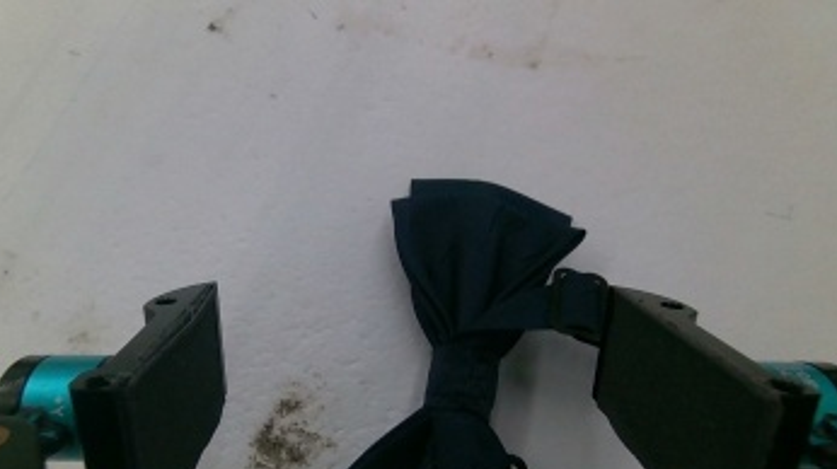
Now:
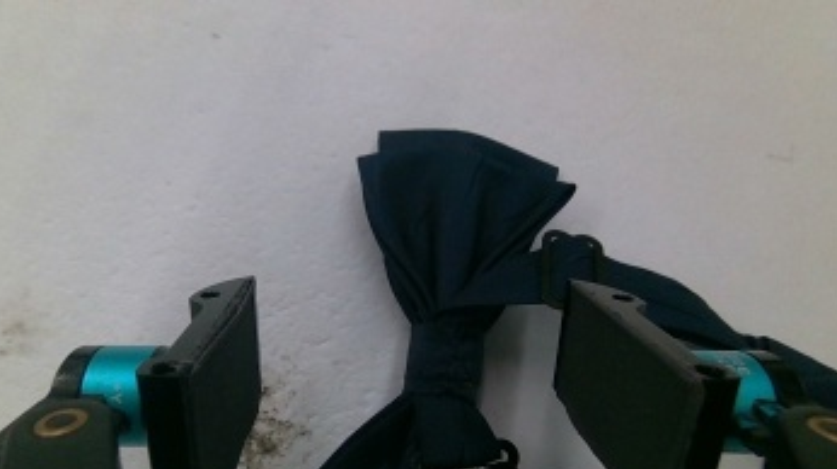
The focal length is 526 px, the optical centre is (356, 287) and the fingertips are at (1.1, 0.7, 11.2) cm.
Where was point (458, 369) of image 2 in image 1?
[473, 387]
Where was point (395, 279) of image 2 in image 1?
[419, 306]
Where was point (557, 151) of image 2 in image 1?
[571, 202]
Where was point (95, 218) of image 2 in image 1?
[158, 245]
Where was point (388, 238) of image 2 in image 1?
[415, 269]
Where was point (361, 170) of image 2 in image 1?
[394, 211]
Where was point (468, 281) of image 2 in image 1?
[486, 309]
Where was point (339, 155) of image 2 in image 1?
[375, 200]
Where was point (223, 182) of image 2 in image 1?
[272, 219]
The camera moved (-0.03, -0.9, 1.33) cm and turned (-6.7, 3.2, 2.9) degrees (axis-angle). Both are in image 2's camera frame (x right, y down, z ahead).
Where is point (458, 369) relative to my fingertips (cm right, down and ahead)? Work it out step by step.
Same point in image 1: (473, 387)
Lens distortion: small
With the camera's turn undone = (473, 387) rotated by (6.7, -3.2, -2.9) degrees = (444, 319)
Disparity in y = 319 - 369 = -50 px
Pixels from centre = 319 - 287 = 32 px
Depth = (focal length · move down - pixels from centre · move ahead) / disparity = (526 · (-0.9) - 32 · 1.33) / (-50) = (-473.4 - 42.56) / (-50) = -515.96 / (-50) = 10.3 cm
Right of the camera = (x - centre x) · depth / focal length = (458 - 356) · 10.3 / 526 = 2.0 cm
Down from the camera = (y - centre y) · depth / focal length = (369 - 287) · 10.3 / 526 = 1.6 cm
From the fingertips = (right, down, depth) - fingertips = (2.0, 1.6, 10.3) - (1.1, 0.7, 11.2) = (0.9, 0.9, -0.9) cm
Would closing now pinch that exact spot? yes
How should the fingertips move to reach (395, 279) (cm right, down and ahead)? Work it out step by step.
Same point in image 1: (419, 306)
Lens distortion: small
With the camera's turn undone = (419, 306) rotated by (6.7, -3.2, -2.9) degrees = (389, 242)
Disparity in y = 242 - 279 = -37 px
Pixels from centre = 242 - 287 = -45 px
Depth = (focal length · move down - pixels from centre · move ahead) / disparity = (526 · (-0.9) - (-45) · 1.33) / (-37) = (-473.4 - (-59.85)) / (-37) = -413.55 / (-37) = 11.2 cm
Right of the camera = (x - centre x) · depth / focal length = (395 - 356) · 11.2 / 526 = 0.8 cm
Down from the camera = (y - centre y) · depth / focal length = (279 - 287) · 11.2 / 526 = -0.2 cm
From the fingertips = (right, down, depth) - fingertips = (0.8, -0.2, 11.2) - (1.1, 0.7, 11.2) = (-0.3, -0.9, 0.0) cm
Would closing now pinch that exact spot? yes
